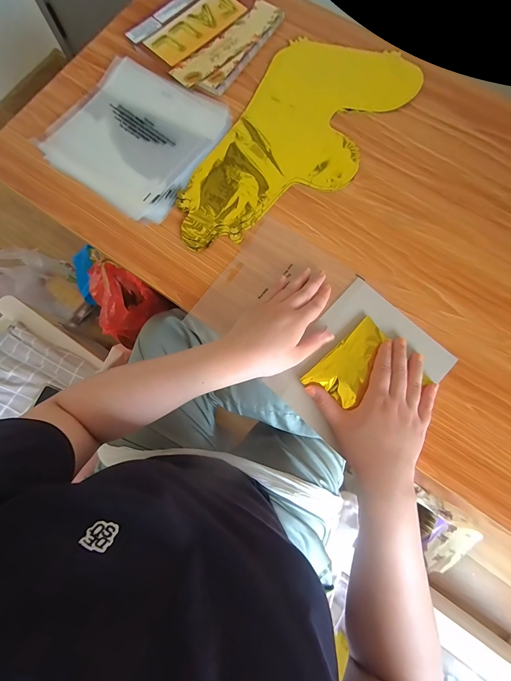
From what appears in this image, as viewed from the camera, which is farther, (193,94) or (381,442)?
(193,94)

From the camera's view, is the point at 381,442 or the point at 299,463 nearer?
the point at 381,442

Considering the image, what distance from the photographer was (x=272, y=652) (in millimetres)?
200

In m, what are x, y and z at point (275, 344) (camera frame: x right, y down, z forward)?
(0.024, 0.005, 0.337)

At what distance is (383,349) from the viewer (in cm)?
36.5

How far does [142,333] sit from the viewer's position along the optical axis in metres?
0.535

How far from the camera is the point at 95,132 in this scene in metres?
0.431

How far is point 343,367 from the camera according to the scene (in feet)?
1.188

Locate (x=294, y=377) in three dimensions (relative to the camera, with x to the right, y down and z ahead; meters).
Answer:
(0.050, 0.047, 0.370)

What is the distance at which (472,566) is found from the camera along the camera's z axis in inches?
40.39

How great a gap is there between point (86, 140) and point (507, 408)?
683 millimetres

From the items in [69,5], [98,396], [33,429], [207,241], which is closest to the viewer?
[33,429]

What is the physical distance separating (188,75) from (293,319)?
425 mm

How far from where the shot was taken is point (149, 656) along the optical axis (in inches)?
6.56

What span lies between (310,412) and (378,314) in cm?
15.7

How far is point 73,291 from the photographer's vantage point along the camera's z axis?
1.197 metres

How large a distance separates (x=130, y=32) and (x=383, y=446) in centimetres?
70.7

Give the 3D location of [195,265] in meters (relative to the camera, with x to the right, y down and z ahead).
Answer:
(-0.083, -0.103, 0.400)

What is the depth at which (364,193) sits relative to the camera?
1.383 feet

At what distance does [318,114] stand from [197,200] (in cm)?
23.1

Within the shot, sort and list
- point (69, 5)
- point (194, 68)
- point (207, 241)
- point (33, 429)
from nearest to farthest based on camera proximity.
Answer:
point (33, 429), point (207, 241), point (194, 68), point (69, 5)

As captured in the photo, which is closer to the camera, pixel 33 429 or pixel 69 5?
pixel 33 429

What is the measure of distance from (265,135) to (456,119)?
0.962 ft
